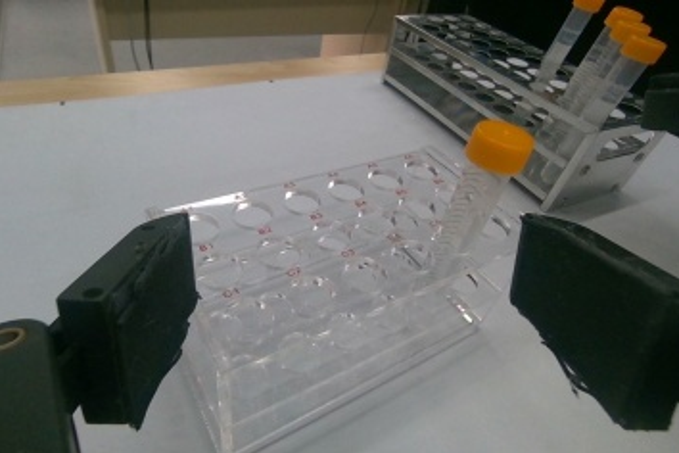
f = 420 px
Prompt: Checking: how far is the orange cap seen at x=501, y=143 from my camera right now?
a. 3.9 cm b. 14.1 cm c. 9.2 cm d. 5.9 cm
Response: b

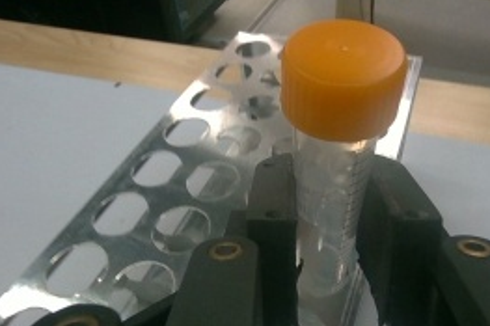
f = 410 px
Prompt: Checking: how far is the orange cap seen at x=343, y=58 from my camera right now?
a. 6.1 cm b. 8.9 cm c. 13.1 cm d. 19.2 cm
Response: a

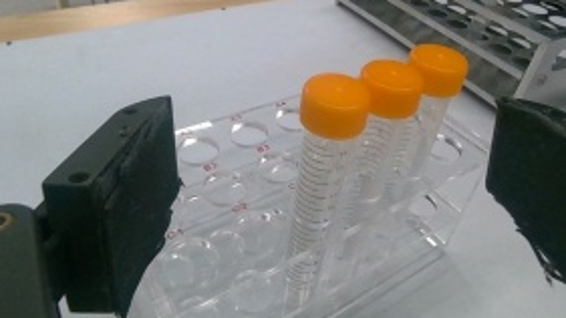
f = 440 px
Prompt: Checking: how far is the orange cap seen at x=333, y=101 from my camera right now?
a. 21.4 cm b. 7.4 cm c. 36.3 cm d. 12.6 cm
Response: d

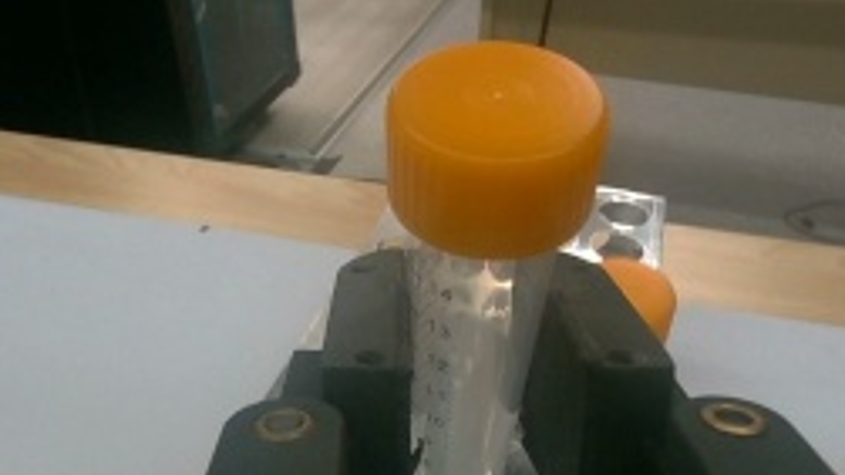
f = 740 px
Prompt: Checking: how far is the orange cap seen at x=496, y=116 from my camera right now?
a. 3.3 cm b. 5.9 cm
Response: b

